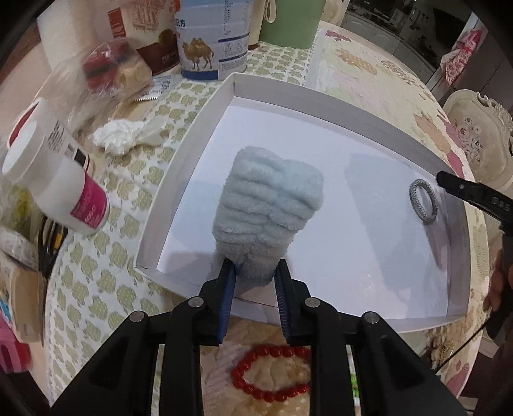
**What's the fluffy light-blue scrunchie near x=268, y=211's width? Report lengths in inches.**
I'd say 1.6 inches.

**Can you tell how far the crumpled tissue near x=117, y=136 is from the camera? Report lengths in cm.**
I'd say 13.8 centimeters.

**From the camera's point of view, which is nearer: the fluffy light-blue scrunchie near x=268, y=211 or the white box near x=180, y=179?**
It's the fluffy light-blue scrunchie.

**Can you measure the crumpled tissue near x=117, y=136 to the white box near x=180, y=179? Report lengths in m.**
0.083 meters or so.

